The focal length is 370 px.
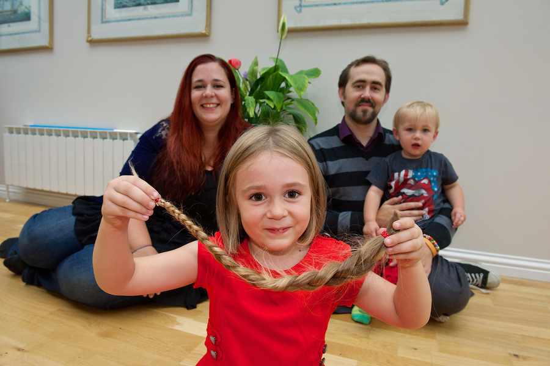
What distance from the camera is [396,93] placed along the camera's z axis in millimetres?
2074

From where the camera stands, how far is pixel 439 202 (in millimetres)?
1556

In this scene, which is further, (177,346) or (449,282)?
(449,282)

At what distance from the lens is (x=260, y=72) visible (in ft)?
6.81

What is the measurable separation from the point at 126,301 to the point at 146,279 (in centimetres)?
90

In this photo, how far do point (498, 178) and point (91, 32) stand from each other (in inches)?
115

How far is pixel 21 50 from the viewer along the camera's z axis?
10.3 ft

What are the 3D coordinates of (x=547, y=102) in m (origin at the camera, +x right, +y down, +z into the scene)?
(1.36, -0.40, 1.87)

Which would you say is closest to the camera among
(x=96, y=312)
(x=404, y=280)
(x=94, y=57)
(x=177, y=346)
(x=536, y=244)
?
(x=404, y=280)

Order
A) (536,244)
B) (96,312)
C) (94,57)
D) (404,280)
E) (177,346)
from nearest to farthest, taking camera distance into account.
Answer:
(404,280), (177,346), (96,312), (536,244), (94,57)

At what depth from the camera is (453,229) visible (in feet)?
5.05

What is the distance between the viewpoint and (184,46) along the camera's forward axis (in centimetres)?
254

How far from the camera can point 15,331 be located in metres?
1.29

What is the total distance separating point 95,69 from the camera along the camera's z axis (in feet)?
9.48

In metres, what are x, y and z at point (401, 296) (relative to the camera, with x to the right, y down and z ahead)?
(0.22, 0.20, 0.66)

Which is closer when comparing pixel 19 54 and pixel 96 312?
pixel 96 312

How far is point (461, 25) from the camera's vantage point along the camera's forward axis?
194 centimetres

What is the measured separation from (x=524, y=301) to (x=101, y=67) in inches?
121

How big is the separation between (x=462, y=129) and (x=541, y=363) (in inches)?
46.1

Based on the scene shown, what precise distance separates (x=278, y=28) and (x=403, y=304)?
1968 mm

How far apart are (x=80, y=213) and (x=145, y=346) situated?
715mm

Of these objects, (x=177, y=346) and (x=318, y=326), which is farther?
(x=177, y=346)

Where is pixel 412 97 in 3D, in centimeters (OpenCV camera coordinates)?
(76, -47, 206)
